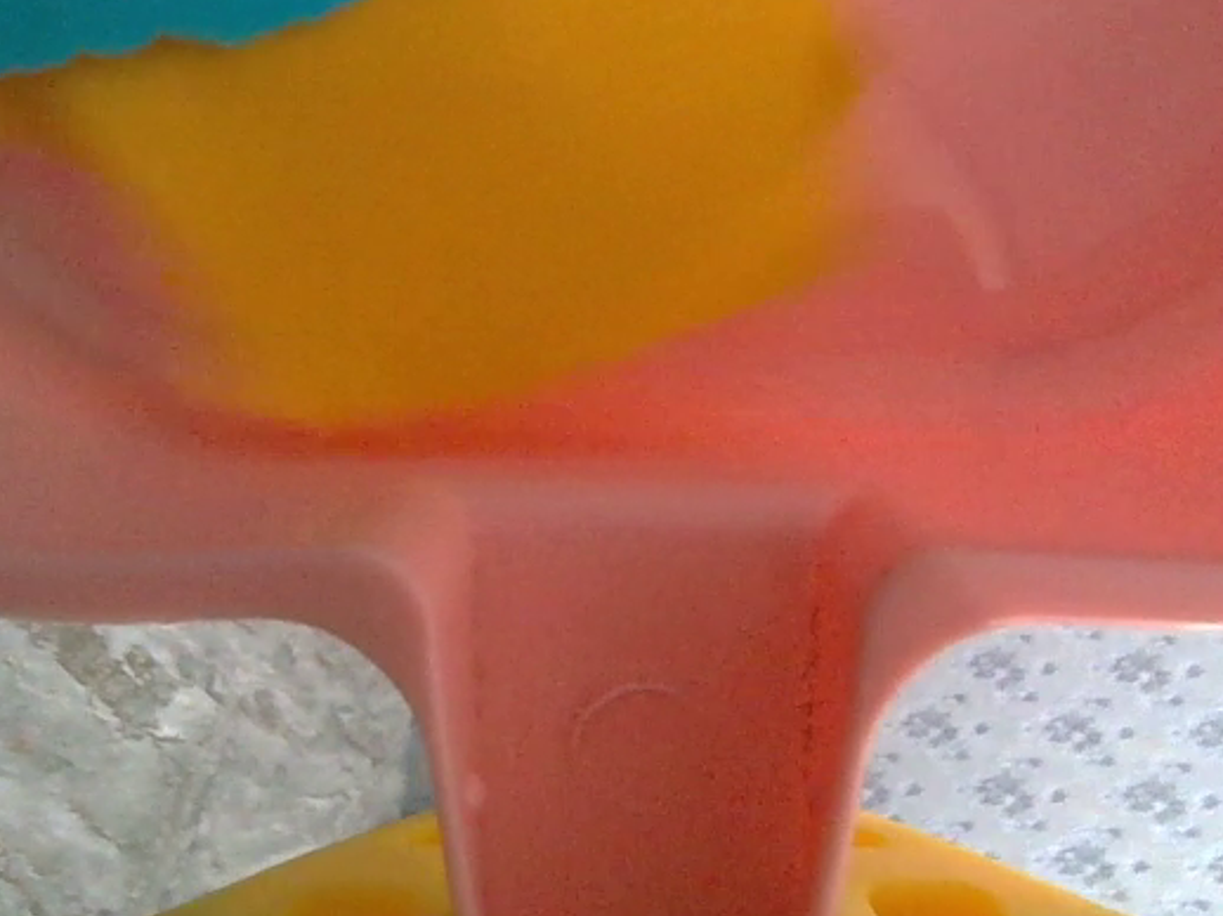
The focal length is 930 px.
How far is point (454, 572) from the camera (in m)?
0.05
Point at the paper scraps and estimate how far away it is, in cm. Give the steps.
Location: (494, 187)
Edge pixels: (344, 7), (465, 409)
Span in pixels = √((465 − 344)² + (409 − 7)²) = 420 px
True span ≈ 3.4 cm
Distance from the camera = focal length × true span / span in pixels = 930 × 3.4 / 420 = 7.5 cm
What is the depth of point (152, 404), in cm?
7.2
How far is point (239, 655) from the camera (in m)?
0.58
